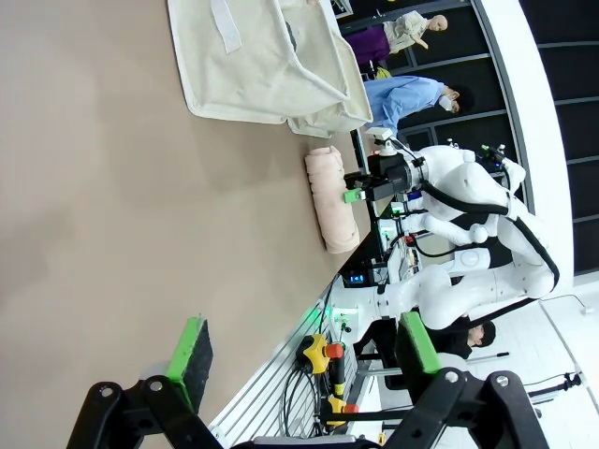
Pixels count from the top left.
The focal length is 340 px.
What's the range from the camera to the point at x=205, y=170, in metres? Round it. Reply in plain English.
Answer: Its depth is about 0.38 metres.
closer one? the point at x=111, y=48 / the pink-beige roll @ x=332, y=211
Reply in plain English.
Answer: The point at x=111, y=48 is closer to the camera.
Quick sanity check: the point at x=436, y=60 more than 3 metres out from the camera?
Answer: yes
What is the distance between the point at x=348, y=61 and the pink-beige roll @ x=332, y=211, measured point to point, in metres? Round it. Reply in plain English.
Answer: Approximately 0.44 metres.
